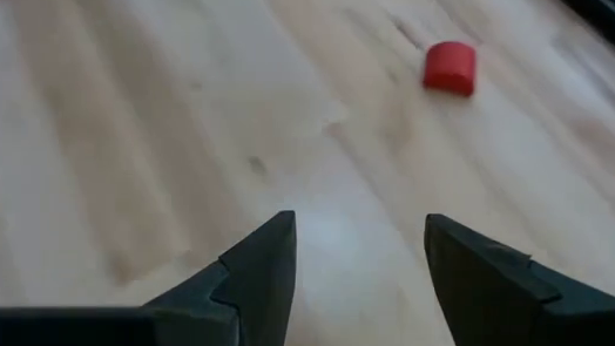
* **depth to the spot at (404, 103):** 0.274m
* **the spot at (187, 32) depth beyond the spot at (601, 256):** 0.064m
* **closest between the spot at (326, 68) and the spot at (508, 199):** the spot at (508, 199)
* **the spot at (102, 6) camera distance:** 0.303m
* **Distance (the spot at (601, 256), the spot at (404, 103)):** 0.161m
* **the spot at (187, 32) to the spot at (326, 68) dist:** 0.112m
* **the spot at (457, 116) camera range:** 0.270m
